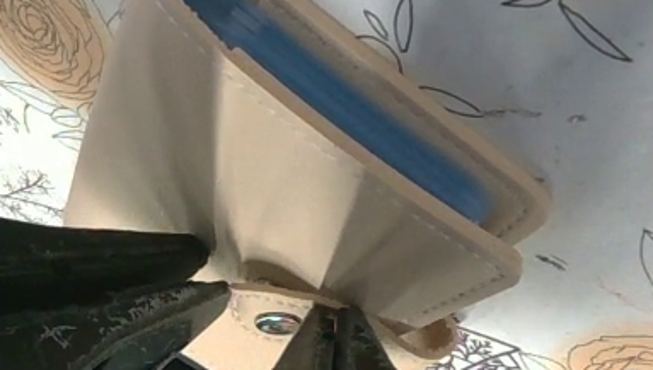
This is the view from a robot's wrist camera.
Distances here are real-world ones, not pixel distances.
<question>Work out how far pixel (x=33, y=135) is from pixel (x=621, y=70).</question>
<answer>Approximately 14.7 centimeters.</answer>
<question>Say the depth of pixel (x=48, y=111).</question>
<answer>Approximately 17.9 centimeters.</answer>
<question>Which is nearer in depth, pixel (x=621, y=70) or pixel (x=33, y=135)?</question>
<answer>Pixel (x=621, y=70).</answer>
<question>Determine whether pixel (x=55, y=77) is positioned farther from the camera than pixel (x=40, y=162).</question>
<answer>No.</answer>
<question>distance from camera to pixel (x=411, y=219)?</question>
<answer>Approximately 11.8 centimeters.</answer>
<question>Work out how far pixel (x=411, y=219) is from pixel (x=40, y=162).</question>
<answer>Approximately 12.1 centimeters.</answer>
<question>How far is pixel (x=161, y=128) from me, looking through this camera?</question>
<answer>Approximately 13.2 centimeters.</answer>
